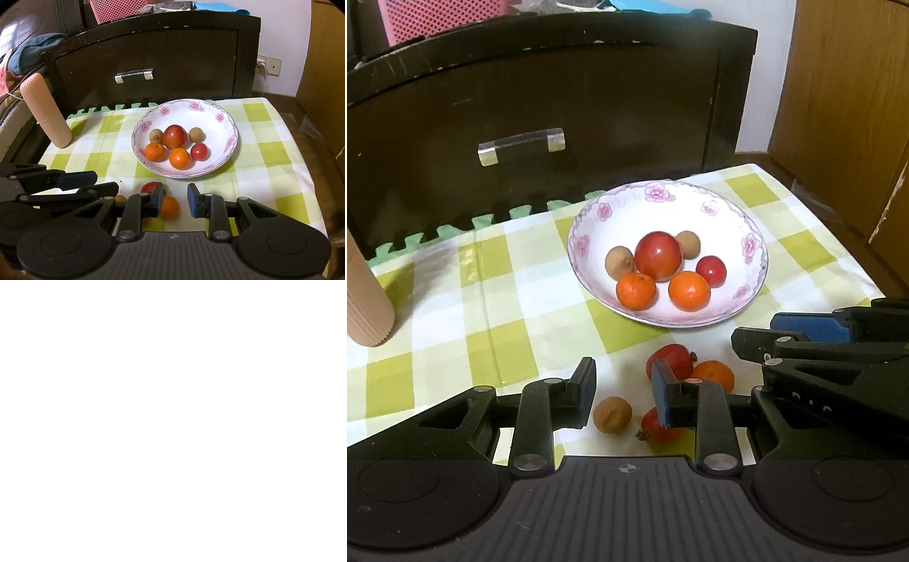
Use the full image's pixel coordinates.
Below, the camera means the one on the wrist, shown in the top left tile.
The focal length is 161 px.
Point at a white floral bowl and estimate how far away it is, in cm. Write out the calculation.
Position in the image: (235, 133)
Opposite edges: (131, 147), (238, 131)
Span in pixels = √((238 - 131)² + (147 - 131)²) = 108 px
Real span ≈ 18.2 cm
Depth = focal length × real span / span in pixels = 161 × 18.2 / 108 = 27.1 cm
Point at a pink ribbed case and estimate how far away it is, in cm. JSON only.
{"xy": [45, 112], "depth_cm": 24.7}
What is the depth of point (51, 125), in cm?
27.2
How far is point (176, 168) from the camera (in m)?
0.253
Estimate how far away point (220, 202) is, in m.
0.087
